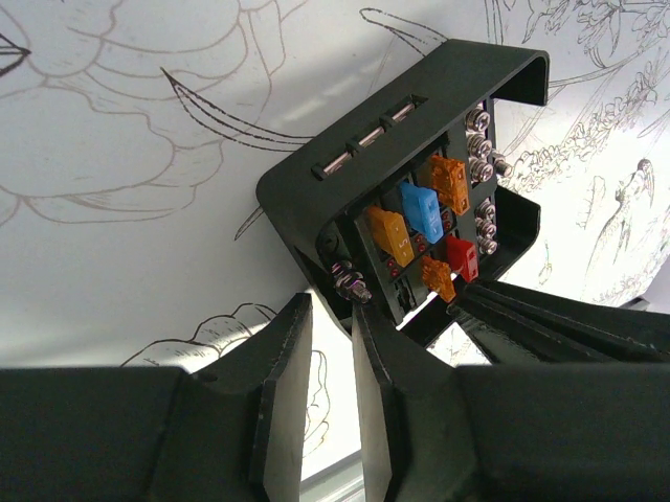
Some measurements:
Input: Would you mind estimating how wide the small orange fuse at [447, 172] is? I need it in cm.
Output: ~1.0 centimetres
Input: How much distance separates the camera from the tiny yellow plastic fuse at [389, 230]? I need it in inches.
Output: ~4.4 inches
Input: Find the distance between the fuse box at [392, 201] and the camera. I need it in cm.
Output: ~11.8 centimetres
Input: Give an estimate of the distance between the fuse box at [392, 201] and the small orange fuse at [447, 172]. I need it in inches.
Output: ~0.7 inches
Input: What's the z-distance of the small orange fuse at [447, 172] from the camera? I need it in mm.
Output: ~118 millimetres
